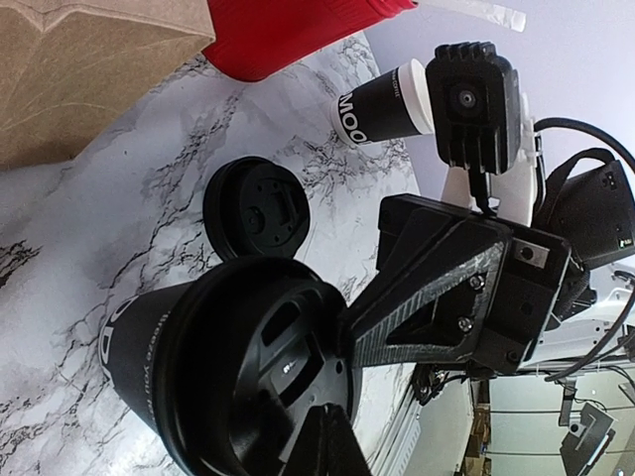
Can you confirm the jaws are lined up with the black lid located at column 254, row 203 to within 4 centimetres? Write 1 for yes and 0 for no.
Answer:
0
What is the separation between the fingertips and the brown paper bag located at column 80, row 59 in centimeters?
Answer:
~12.6 centimetres.
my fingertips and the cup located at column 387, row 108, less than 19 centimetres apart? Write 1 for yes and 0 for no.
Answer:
0
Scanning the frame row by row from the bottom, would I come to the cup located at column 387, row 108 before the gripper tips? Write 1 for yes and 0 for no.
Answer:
0.
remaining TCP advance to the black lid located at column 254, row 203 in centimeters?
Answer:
~15.3 centimetres.
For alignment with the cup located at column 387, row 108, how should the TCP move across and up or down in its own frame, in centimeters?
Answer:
6.5 centimetres right, then 8.0 centimetres up.
